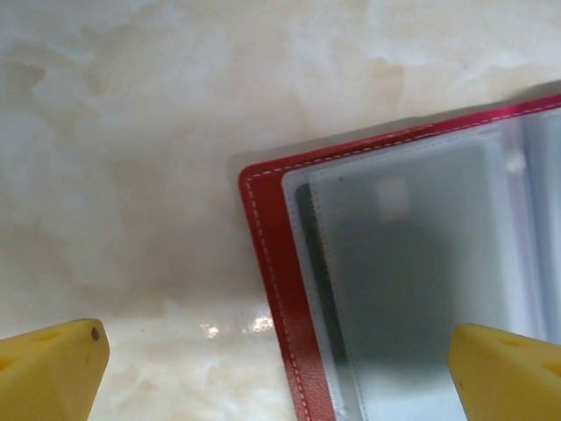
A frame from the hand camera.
Give the distance from the end effector fingertips to the wallet. (Unit: mm) Digits only. 46
